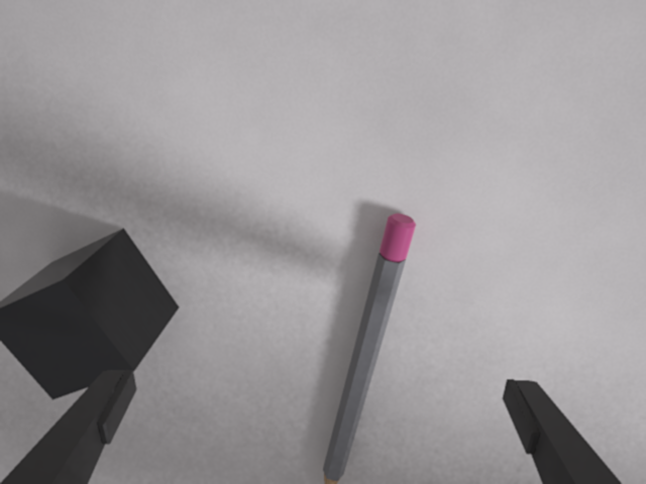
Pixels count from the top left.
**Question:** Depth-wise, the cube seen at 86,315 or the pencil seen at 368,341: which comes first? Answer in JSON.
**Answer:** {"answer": "cube"}

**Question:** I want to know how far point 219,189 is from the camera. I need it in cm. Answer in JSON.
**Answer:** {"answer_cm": 14.9}

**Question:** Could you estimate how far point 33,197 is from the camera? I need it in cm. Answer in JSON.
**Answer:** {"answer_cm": 15.9}

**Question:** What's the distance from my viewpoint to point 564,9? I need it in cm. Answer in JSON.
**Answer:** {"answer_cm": 11.6}

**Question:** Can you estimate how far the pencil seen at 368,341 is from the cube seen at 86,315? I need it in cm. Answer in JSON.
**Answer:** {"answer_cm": 8.2}

